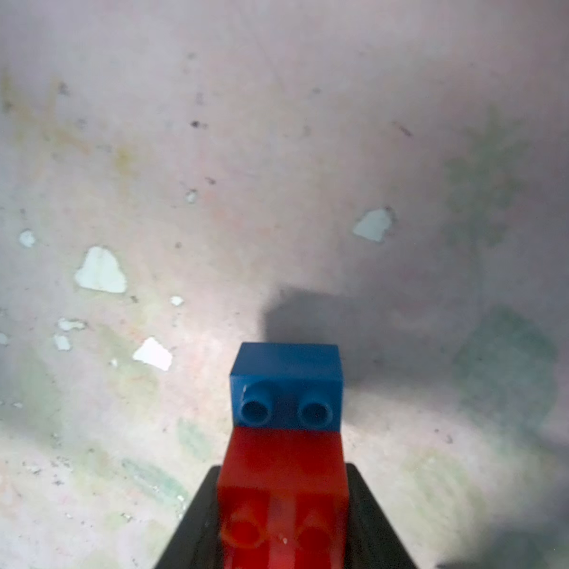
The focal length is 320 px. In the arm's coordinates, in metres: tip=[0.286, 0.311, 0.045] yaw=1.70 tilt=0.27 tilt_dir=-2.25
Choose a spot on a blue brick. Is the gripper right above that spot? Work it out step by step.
Blue brick: pixel (287, 375)
Spot straight below the gripper: (274, 476)
Gap right in the picture: about 0.003 m
Gap up in the picture: about 0.029 m
Picture right, in the arm's axes = (cos(yaw), sin(yaw)) = (cos(1.70), sin(1.70)) = (-0.129, 0.992)
Picture up, in the arm's axes = (-sin(yaw), cos(yaw)) = (-0.992, -0.129)
Move = gap right * picture right + gap up * picture up = 0.003 * (-0.129, 0.992) + 0.029 * (-0.992, -0.129) = (-0.029, -0.001) m
Target = tip + move = (0.286, 0.311) + (-0.029, -0.001) = (0.257, 0.310) m
Length of the move = sqrt((-0.029)^2 + (-0.001)^2) = 0.029 m
Lined up (within 0.02 m)? 0.029 >= 0.02, so no
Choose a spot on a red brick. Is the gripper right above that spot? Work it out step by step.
Red brick: pixel (282, 461)
Spot straight below the gripper: (274, 476)
Gap right in the picture: about 0.004 m
Gap up in the picture: about 0.013 m
Picture right, in the arm's axes = (cos(yaw), sin(yaw)) = (cos(1.70), sin(1.70)) = (-0.129, 0.992)
Picture up, in the arm's axes = (-sin(yaw), cos(yaw)) = (-0.992, -0.129)
Move = gap right * picture right + gap up * picture up = 0.004 * (-0.129, 0.992) + 0.013 * (-0.992, -0.129) = (-0.013, 0.002) m
Target = tip + move = (0.286, 0.311) + (-0.013, 0.002) = (0.273, 0.313) m
Length of the move = sqrt((-0.013)^2 + 0.002^2) = 0.013 m
Lined up (within 0.02 m)? 0.013 < 0.02, so yes
